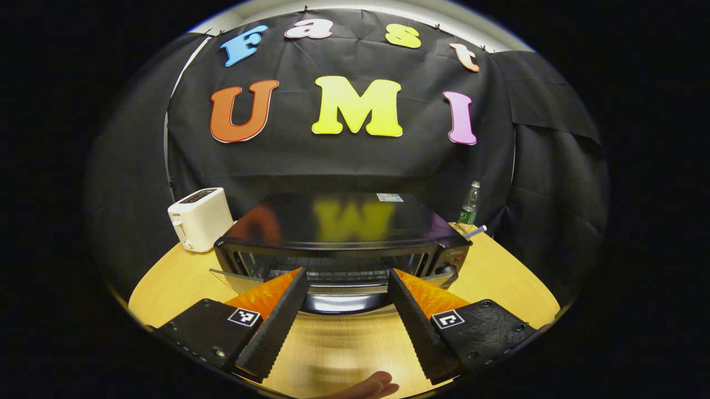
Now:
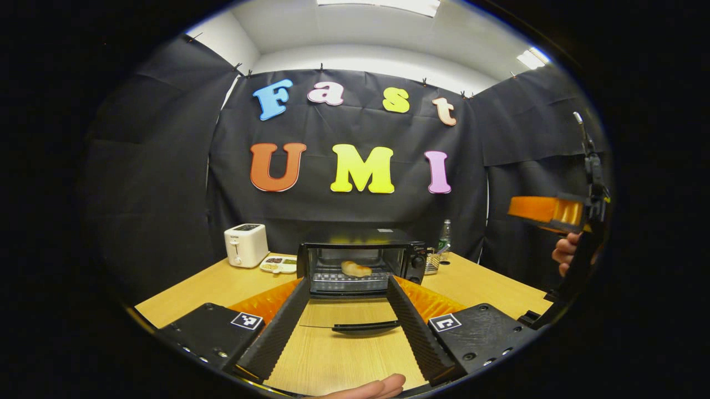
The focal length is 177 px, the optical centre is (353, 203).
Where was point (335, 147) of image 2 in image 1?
[319, 80]
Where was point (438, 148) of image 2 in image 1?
[460, 91]
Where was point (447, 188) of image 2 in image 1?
[472, 139]
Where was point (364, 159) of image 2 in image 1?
[359, 93]
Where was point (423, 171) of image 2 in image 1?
[441, 113]
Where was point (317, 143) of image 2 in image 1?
[294, 77]
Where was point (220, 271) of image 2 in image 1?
[177, 257]
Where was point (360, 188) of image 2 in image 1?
[355, 129]
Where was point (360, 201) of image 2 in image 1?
[354, 148]
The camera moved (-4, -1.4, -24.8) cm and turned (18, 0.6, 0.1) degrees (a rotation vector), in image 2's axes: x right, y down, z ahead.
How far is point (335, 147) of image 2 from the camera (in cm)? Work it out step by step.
In image 1: (319, 80)
Lens distortion: too large to triangulate
Depth ≈ 87.4 cm
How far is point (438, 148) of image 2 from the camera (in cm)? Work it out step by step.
In image 1: (460, 91)
Lens distortion: too large to triangulate
Depth ≈ 95.0 cm
